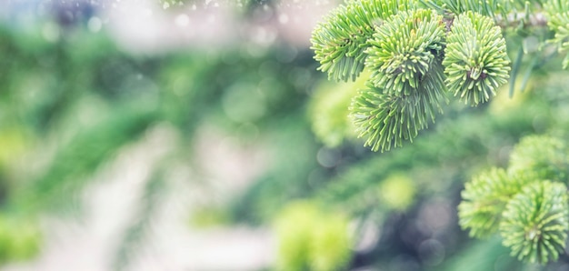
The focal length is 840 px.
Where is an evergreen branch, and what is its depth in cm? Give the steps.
Position in the image: (395, 113)
Opposite edges: (356, 129), (443, 93)
Apparent span = √((443 - 356)² + (129 - 93)²) = 94 px
Physical span ≈ 4.8 cm
Distance from the camera = focal length · physical span / apparent span = 840 · 4.8 / 94 = 42.9 cm
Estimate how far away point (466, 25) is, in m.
0.426
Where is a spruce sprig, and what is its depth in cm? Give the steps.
Position in the image: (475, 58)
Opposite edges: (473, 12), (476, 105)
Apparent span = √((476 - 473)² + (105 - 12)²) = 93 px
Physical span ≈ 4.6 cm
Distance from the camera = focal length · physical span / apparent span = 840 · 4.6 / 93 = 41.5 cm
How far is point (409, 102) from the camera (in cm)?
42.6
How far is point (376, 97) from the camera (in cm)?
43.2
